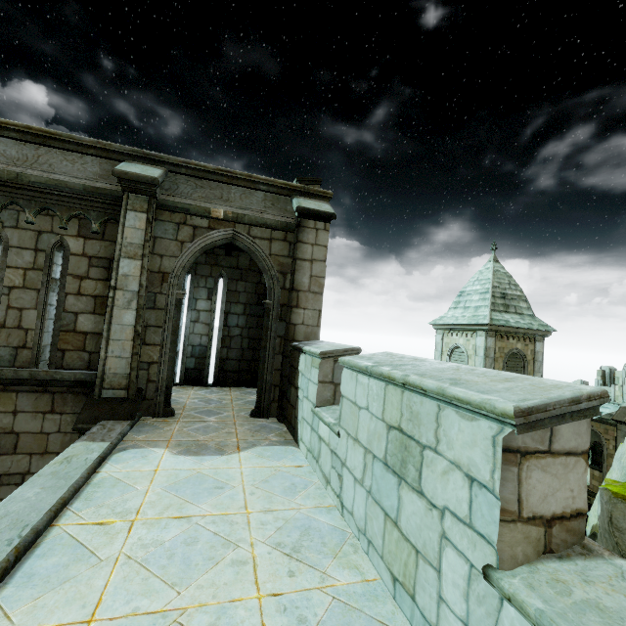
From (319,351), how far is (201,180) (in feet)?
15.4

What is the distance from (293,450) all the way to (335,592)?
109 inches

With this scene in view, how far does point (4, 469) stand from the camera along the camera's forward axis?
5621 millimetres

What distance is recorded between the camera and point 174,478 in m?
3.85

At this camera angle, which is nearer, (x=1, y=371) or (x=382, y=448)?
(x=382, y=448)

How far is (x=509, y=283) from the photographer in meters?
22.4

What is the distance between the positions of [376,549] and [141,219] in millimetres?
6400

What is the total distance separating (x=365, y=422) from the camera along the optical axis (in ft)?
10.1

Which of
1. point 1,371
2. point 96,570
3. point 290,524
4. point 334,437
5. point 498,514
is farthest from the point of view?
point 1,371

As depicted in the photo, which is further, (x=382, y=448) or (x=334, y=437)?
(x=334, y=437)

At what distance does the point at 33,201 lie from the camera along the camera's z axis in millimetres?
5887

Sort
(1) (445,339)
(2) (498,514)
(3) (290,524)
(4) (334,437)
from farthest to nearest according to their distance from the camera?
(1) (445,339)
(4) (334,437)
(3) (290,524)
(2) (498,514)

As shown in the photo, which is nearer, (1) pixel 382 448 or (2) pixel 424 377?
(2) pixel 424 377

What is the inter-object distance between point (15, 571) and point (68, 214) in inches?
231

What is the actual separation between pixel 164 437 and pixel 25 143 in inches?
237

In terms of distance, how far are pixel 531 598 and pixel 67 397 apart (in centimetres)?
722

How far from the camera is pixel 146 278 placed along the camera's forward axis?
20.4 ft

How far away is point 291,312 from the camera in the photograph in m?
6.64

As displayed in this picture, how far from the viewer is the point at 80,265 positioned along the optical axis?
6102 mm

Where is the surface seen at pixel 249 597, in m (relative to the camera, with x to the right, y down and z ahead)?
(-0.46, 2.05, 2.26)

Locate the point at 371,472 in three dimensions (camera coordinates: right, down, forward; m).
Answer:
(0.53, 1.46, 2.87)

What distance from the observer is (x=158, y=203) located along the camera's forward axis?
6.25 meters

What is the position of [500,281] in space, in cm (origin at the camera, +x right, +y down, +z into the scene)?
(1330, -226, 2222)
